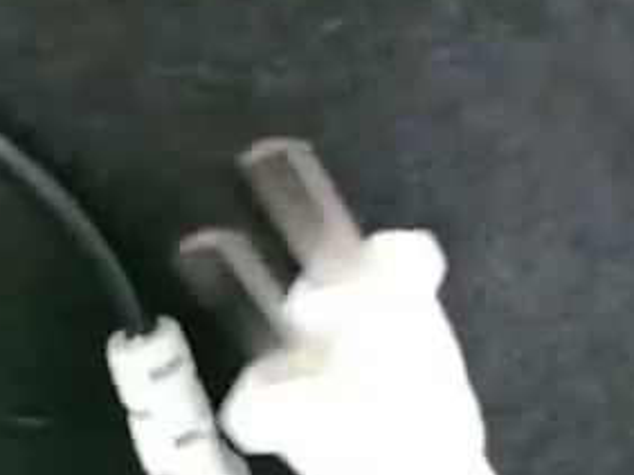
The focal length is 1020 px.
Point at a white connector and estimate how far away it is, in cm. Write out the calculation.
Location: (365, 404)
Opposite edges: (223, 427), (458, 350)
Apparent span = sqrt((458 - 223)^2 + (427 - 350)^2) = 247 px
Actual span ≈ 2.7 cm
Depth = focal length * actual span / apparent span = 1020 * 2.7 / 247 = 11.1 cm
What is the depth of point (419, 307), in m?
0.105
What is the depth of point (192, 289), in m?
0.108
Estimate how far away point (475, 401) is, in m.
0.123
